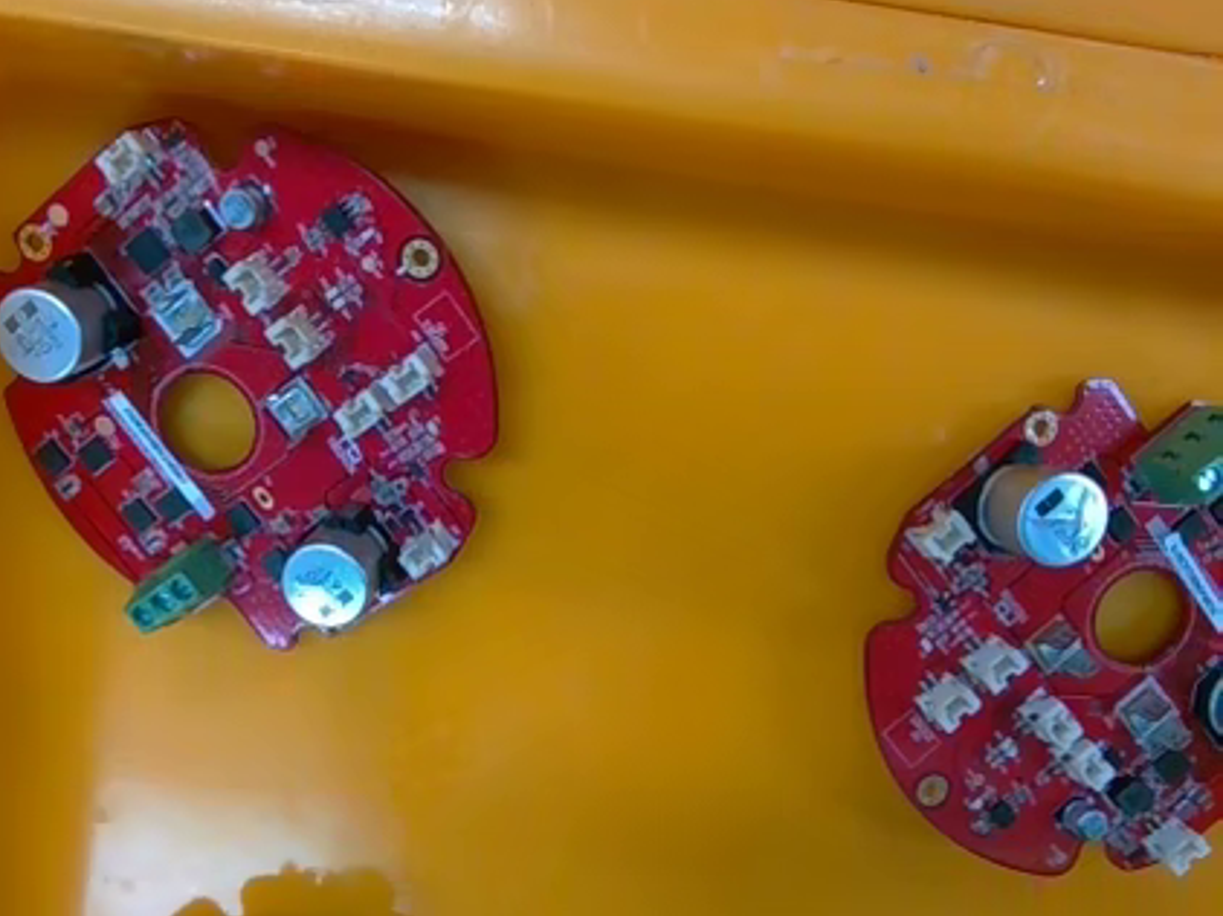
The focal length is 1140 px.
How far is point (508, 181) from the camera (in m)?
0.197
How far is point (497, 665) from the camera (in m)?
0.226
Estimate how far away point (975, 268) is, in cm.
19.9
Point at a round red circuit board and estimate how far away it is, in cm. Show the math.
Pixel: (355, 355)
Endpoints: (108, 146), (391, 599)
Span in pixels = sqrt((391 - 108)^2 + (599 - 146)^2) = 534 px
Real span ≈ 8.8 cm
Depth = focal length * real span / span in pixels = 1140 * 8.8 / 534 = 18.8 cm
